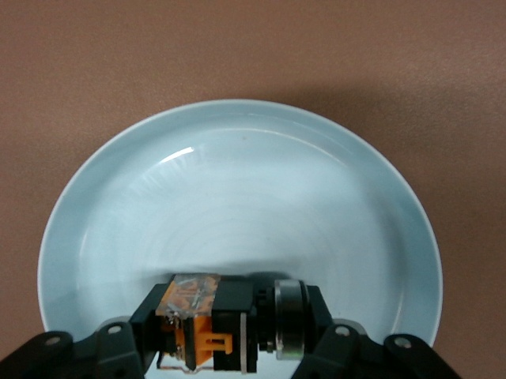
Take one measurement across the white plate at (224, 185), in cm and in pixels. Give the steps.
Actual size ≈ 16.6 cm
Opposite edges: (50, 217), (428, 223)
Size in pixels = √((428 − 50)² + (223 − 217)²) = 378 px
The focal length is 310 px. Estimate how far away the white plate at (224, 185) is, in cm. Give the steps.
Distance from the camera = focal length × actual size / size in pixels = 310 × 16.6 / 378 = 13.6 cm
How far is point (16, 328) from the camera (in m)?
0.168
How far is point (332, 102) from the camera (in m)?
0.142
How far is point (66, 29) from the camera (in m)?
0.137
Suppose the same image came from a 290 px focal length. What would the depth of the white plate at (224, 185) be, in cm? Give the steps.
Distance from the camera = focal length × actual size / size in pixels = 290 × 16.6 / 378 = 12.7 cm
